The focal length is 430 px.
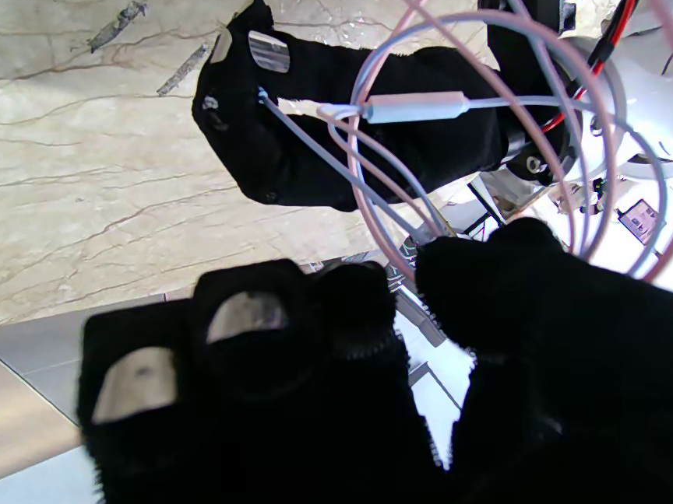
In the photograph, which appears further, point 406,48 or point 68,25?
point 406,48

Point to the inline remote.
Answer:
(414, 107)

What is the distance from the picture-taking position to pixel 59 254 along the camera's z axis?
0.394 meters

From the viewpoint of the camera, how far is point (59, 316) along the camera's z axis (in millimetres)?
476

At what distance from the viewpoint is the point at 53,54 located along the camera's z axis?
24.7 cm

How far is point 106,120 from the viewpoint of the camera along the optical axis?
0.303m

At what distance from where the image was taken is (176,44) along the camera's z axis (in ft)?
0.923

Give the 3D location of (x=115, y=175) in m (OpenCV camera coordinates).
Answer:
(-0.173, -0.061, 0.350)

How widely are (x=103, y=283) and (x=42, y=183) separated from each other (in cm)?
17.6

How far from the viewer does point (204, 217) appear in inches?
18.63

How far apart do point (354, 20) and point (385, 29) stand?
0.045 metres

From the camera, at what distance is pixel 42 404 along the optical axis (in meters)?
0.459

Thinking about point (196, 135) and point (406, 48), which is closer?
point (196, 135)

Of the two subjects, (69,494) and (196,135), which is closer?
(196,135)

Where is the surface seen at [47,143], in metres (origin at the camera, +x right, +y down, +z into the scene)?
(-0.188, -0.072, 0.293)

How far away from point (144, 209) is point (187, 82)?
143 millimetres

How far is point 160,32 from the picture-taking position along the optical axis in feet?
0.881

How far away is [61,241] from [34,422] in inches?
7.96
